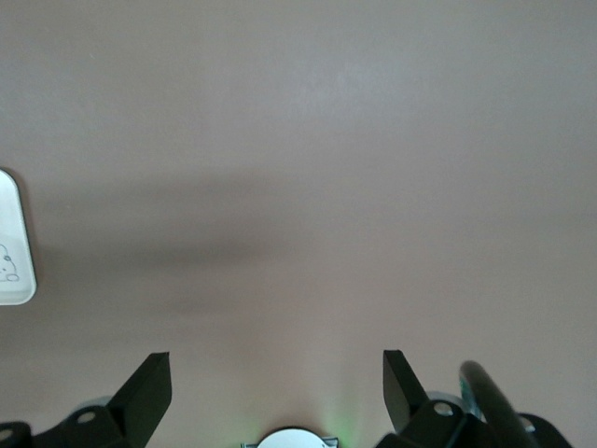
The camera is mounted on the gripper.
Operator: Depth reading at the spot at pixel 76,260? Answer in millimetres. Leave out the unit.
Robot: 571
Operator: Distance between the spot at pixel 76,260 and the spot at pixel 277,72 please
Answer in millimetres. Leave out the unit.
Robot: 429
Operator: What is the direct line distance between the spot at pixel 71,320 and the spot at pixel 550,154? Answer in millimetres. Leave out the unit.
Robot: 826
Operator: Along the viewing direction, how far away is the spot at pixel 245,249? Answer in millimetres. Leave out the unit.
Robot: 581
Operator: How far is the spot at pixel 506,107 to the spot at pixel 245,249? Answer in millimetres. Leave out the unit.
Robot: 458
